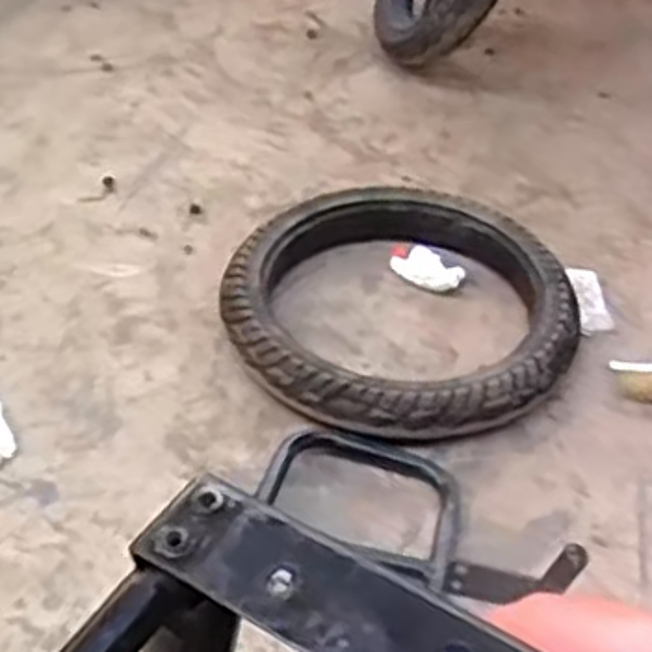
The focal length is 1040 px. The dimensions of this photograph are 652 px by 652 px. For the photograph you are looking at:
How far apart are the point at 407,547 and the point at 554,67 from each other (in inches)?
35.78

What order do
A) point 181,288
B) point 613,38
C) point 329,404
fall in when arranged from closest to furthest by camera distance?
point 329,404
point 181,288
point 613,38

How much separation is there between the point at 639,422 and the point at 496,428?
14.8 cm

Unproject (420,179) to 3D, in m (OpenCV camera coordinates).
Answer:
(0.118, -0.183, 1.293)

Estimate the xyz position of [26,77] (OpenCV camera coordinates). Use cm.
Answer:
(-42.0, -35.0, 145.0)

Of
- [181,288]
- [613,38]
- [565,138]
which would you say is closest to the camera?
[181,288]

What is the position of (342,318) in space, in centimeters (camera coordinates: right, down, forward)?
(1.8, -0.8, 110.3)

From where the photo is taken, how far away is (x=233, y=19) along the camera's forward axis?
5.247ft

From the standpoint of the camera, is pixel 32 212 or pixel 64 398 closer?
pixel 64 398

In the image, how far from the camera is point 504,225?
114.6cm

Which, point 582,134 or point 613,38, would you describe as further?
point 613,38

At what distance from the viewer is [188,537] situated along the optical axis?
31.5 centimetres

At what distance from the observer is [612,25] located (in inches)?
65.59

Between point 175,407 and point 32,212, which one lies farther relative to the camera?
point 32,212

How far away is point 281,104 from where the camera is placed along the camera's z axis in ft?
4.659

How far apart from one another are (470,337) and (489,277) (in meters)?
0.089

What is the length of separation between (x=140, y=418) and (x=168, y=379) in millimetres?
52

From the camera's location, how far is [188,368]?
1030 mm

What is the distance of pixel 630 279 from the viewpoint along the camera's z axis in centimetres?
117.0

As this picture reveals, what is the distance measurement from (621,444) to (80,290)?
22.67 inches

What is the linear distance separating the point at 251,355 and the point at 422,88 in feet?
2.091

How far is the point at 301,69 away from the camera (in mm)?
1500

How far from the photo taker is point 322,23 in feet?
5.308
